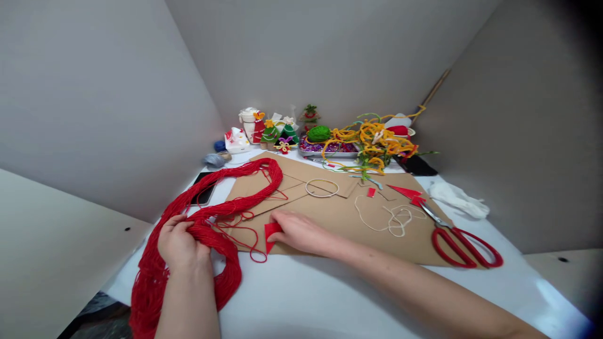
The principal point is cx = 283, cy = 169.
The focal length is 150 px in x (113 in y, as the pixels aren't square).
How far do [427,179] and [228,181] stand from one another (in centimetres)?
60.3

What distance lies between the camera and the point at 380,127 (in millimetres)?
451

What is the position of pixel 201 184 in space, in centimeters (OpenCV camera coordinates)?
(-24.2, 5.7, 43.4)

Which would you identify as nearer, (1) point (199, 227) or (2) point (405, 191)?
(1) point (199, 227)

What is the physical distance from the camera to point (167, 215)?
0.370m

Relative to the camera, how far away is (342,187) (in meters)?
0.414

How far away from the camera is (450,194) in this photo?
38.9 centimetres

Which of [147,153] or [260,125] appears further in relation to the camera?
[260,125]

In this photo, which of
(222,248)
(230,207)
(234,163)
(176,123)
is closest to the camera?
(222,248)

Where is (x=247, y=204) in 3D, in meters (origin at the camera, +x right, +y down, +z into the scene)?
(-0.090, 0.115, 0.366)

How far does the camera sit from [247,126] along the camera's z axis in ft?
1.942

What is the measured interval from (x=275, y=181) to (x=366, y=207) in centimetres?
25.2

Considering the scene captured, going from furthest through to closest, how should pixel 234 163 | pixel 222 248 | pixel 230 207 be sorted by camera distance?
pixel 234 163 > pixel 230 207 > pixel 222 248

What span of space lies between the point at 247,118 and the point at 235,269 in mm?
588

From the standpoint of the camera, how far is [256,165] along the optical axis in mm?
504

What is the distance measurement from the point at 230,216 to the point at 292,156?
349 mm

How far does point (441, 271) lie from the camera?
263 mm

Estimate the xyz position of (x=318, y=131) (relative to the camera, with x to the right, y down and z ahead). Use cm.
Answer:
(13.3, -19.7, 56.5)

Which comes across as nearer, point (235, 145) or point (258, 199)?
point (258, 199)

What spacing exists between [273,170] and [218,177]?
0.574 ft

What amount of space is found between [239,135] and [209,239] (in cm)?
47.8

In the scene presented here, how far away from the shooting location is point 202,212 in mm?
315

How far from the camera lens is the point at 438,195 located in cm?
38.7
